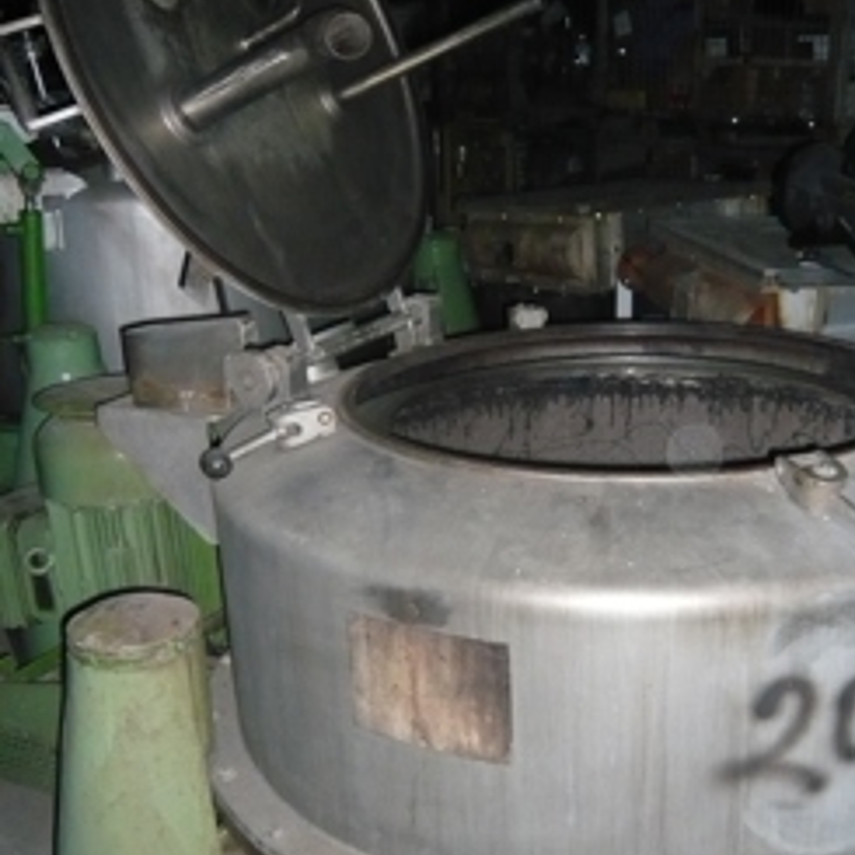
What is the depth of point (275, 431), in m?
1.625
